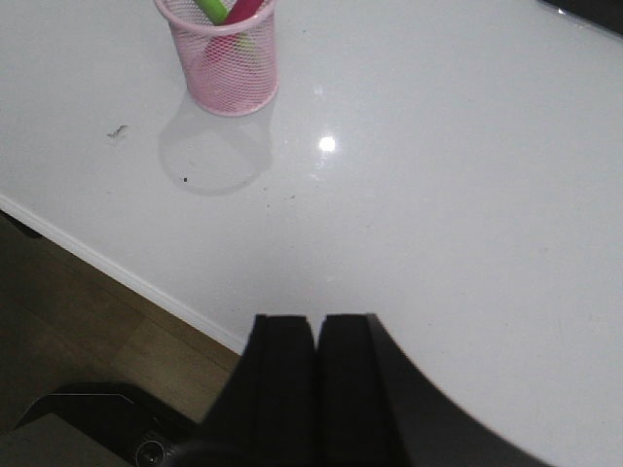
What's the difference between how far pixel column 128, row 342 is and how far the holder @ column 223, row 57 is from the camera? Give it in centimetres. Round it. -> 77 centimeters
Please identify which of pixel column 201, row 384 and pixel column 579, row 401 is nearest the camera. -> pixel column 579, row 401
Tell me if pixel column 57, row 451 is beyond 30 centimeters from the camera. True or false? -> true
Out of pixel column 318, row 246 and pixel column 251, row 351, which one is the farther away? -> pixel column 318, row 246
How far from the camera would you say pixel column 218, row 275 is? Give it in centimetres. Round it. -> 36 centimeters
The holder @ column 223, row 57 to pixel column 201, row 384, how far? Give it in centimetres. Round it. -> 90 centimeters
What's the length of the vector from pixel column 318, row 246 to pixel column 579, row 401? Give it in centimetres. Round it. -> 21 centimeters
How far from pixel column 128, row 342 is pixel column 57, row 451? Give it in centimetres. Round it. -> 31 centimeters
